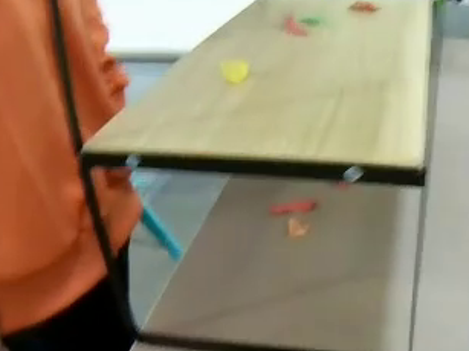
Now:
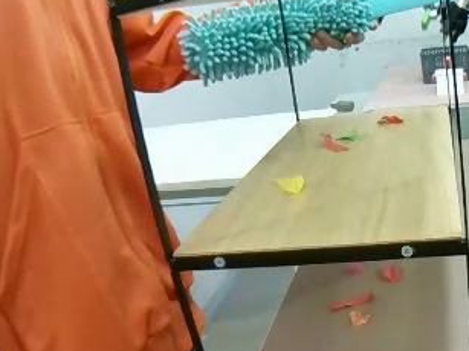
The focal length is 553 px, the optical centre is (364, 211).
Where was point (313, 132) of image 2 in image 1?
[275, 9]
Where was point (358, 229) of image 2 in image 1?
[298, 140]
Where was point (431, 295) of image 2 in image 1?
[381, 208]
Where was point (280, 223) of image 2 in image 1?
[209, 120]
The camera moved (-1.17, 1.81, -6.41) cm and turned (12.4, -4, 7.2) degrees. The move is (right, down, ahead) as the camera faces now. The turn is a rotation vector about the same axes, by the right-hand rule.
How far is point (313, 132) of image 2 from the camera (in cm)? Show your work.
Same point in image 1: (275, 9)
Lens distortion: too large to triangulate
Depth by eye ≈ 65.3 cm
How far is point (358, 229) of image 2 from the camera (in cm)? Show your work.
Same point in image 1: (298, 140)
Lens distortion: small
With the camera's turn undone = (298, 140) rotated by (-12.4, 4, -7.2) degrees = (336, 266)
Parallax in y = 266 - 229 = 37 px
Pixels from centre = 266 - 211 = 55 px
Depth = (focal length × move down - pixels from centre × move ahead) / parallax = (553 × 1.81 - 55 × (-6.41)) / 37 = (1000.93 - (-352.55)) / 37 = 1353.48 / 37 = 36.6 cm
